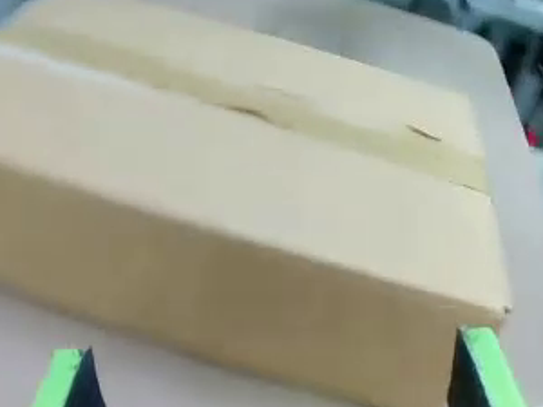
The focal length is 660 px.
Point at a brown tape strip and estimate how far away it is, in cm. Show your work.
Position in the image: (408, 147)
Opposite edges: (34, 28), (483, 170)
Apparent size = sqrt((483 - 34)^2 + (170 - 28)^2) = 471 px
Real size ≈ 32.7 cm
Distance = focal length * real size / apparent size = 660 * 32.7 / 471 = 45.8 cm
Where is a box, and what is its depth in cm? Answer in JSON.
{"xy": [254, 201], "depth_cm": 34.4}
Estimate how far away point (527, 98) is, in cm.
186.0
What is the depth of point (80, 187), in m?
0.328
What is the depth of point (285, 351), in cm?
36.2
